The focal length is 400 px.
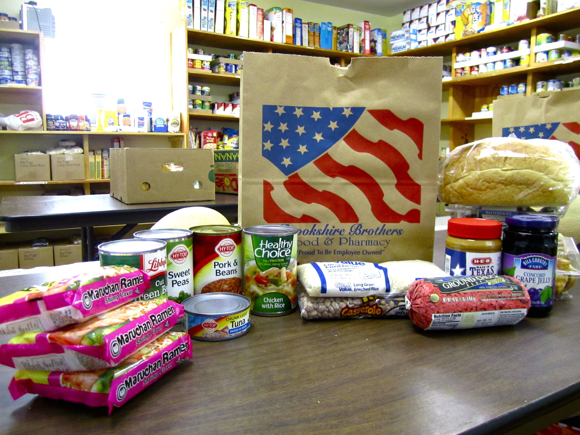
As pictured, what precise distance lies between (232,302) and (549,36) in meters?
4.20

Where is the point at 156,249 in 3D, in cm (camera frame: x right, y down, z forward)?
(-19, 5, 57)

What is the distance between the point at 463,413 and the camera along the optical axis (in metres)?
0.43

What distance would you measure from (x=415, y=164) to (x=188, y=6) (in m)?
3.85

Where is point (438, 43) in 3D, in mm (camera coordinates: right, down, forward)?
(1686, -1977, 4477)

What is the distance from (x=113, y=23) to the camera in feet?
13.2

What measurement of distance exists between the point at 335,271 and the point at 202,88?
3977mm

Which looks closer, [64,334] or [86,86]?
[64,334]

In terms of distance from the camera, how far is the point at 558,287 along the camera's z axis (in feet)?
2.52

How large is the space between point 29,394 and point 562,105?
58.2 inches

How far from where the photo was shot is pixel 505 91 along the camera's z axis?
4.02m

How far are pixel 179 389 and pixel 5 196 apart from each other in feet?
13.1

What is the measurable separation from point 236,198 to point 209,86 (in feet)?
8.80

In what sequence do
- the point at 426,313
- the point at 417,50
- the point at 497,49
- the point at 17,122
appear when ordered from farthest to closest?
the point at 417,50 > the point at 497,49 > the point at 17,122 > the point at 426,313

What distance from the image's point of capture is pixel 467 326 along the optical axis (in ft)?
2.05

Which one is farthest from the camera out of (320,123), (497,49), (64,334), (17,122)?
(497,49)

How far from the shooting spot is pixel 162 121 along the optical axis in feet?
13.2

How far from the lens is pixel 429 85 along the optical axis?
800 mm

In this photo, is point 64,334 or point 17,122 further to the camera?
point 17,122

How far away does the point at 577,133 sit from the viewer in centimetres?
121

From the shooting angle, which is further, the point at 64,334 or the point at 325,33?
the point at 325,33

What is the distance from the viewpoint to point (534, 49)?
11.9 feet

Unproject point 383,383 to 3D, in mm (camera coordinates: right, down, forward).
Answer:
(114, 203, 482)
